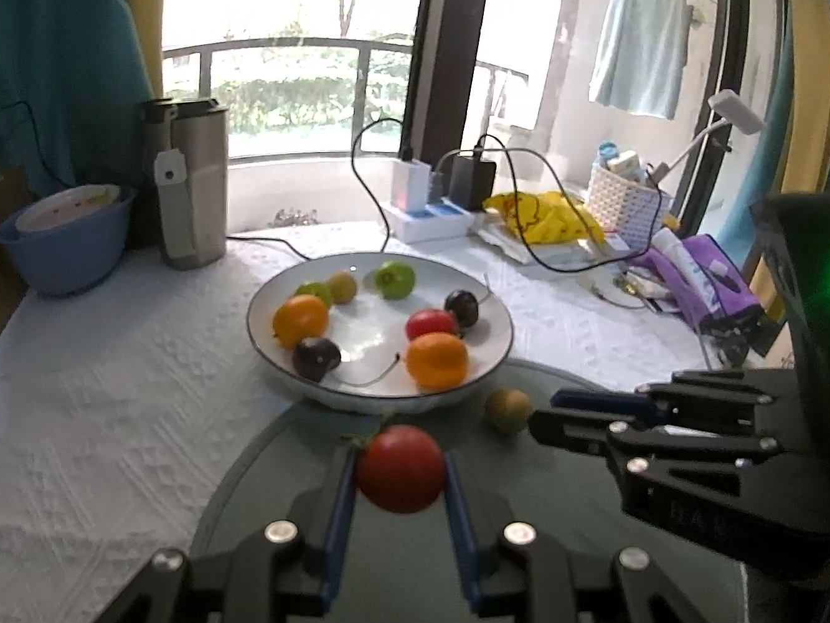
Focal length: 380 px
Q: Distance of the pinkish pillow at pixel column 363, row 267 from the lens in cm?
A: No pinkish pillow in view, so I can't say.
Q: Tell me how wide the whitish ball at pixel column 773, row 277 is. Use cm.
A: I can't see the whitish ball here.
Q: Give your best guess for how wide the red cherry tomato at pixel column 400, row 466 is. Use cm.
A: I'd estimate 2.7 cm.
